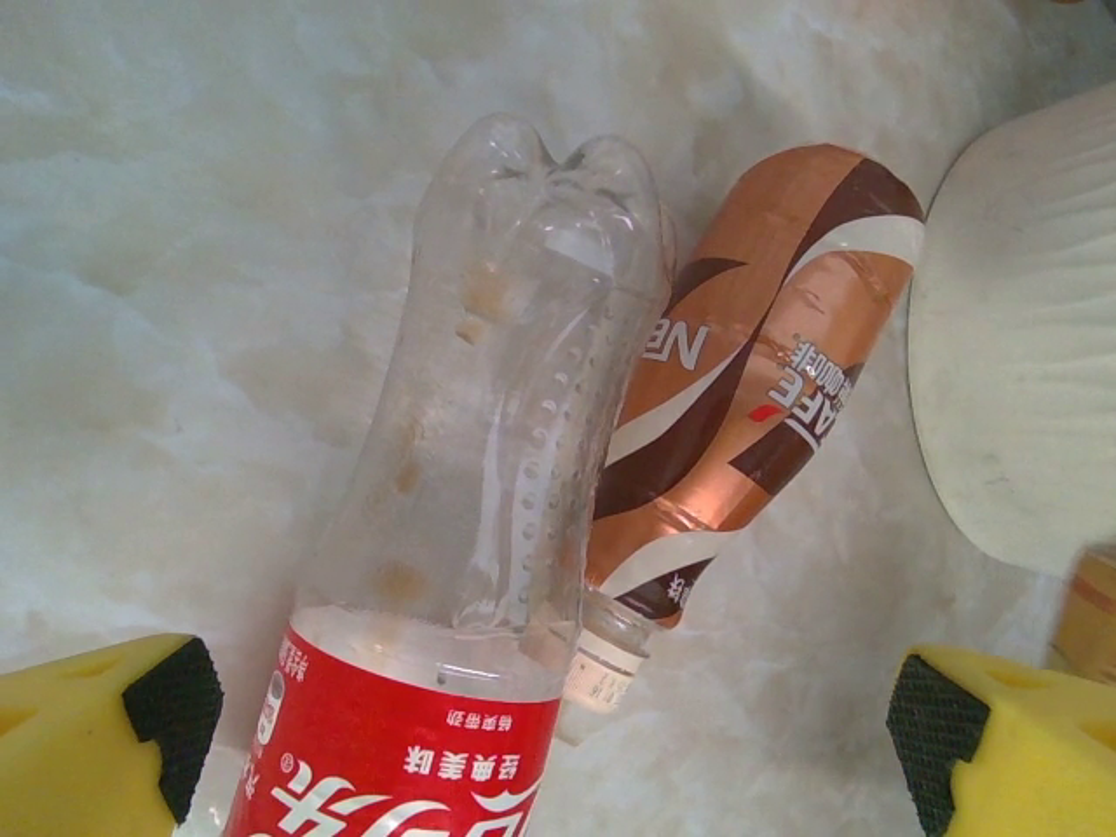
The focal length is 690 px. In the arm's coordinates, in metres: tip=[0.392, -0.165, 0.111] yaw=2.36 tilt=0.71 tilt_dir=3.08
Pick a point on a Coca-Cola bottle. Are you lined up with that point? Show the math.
Coca-Cola bottle: pixel (408, 715)
Going straight down, the gripper lands at: (436, 607)
Error right in the image: about -0.006 m
Error up in the image: about -0.019 m
Image right, in the arm's axes = (cos(yaw), sin(yaw)) = (cos(2.36), sin(2.36)) = (-0.710, 0.704)
Image up, in the arm's axes = (-sin(yaw), cos(yaw)) = (-0.704, -0.710)
Move = error right * image right + error up * image up = -0.006 * (-0.710, 0.704) + (-0.019) * (-0.704, -0.710) = (0.018, 0.009) m
Target = tip + move = (0.392, -0.165) + (0.018, 0.009) = (0.410, -0.156) m
Length of the move = sqrt(0.018^2 + 0.009^2) = 0.02012 m
Lined up (within 0.02 m)? 0.02012 >= 0.02, so no
